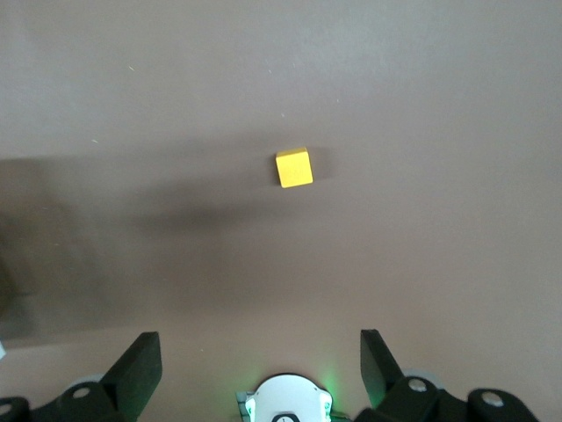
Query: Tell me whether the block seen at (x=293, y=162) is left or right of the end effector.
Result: Right
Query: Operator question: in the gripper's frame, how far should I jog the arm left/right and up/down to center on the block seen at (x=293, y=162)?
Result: Right by 3.1 centimeters, up by 9.5 centimeters
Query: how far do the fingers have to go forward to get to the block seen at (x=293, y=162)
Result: 38.0 centimeters
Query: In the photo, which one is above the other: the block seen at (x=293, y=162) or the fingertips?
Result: The block seen at (x=293, y=162)
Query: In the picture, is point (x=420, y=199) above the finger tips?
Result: Yes
